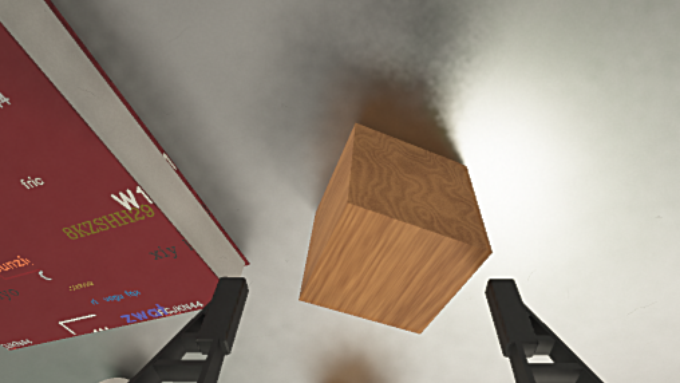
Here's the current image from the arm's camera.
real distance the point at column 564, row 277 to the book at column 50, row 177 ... 0.235 m
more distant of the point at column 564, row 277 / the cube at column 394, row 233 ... the point at column 564, row 277
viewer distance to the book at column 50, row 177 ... 0.158 m
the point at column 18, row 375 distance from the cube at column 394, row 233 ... 0.336 m
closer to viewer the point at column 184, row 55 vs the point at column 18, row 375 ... the point at column 184, row 55
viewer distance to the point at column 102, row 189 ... 0.160 m
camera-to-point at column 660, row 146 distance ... 0.156 m
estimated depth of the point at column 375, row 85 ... 0.152 m
